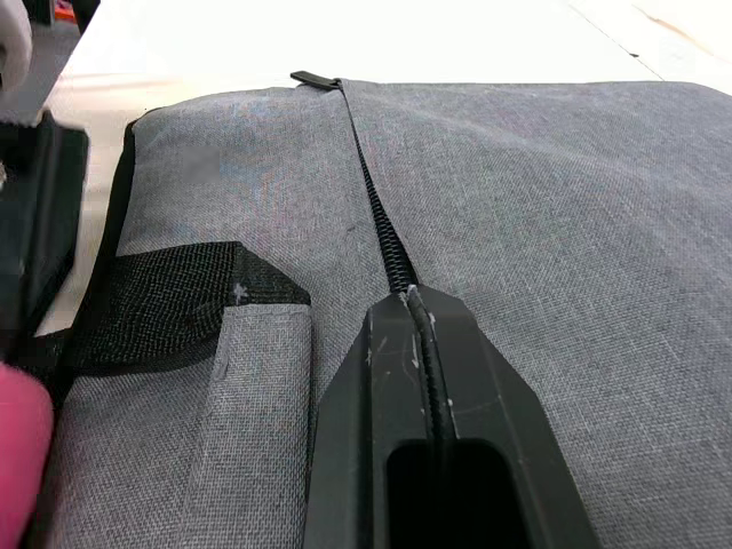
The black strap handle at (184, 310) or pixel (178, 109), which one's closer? black strap handle at (184, 310)
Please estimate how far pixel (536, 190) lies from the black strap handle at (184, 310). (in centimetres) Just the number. 9.0
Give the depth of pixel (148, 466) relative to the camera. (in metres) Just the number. 0.079
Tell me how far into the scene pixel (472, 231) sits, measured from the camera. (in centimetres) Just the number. 10.8
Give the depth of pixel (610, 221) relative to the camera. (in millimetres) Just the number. 107
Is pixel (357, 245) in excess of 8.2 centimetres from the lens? Yes.
